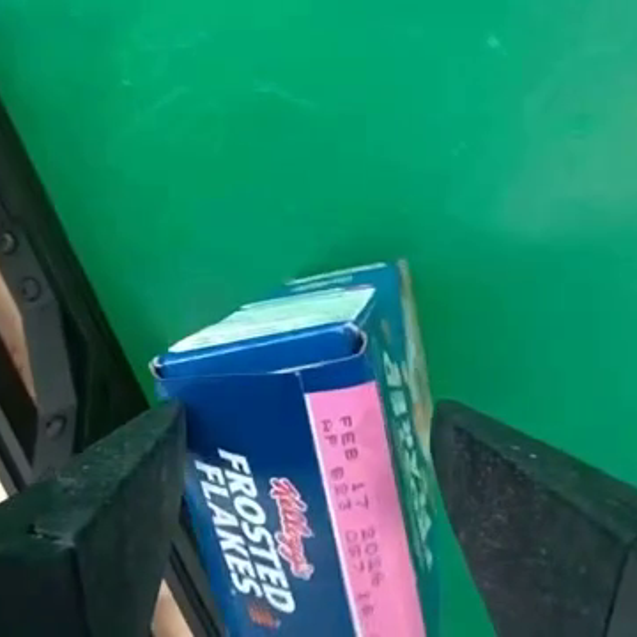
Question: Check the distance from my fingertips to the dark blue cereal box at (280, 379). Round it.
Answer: 1 in.

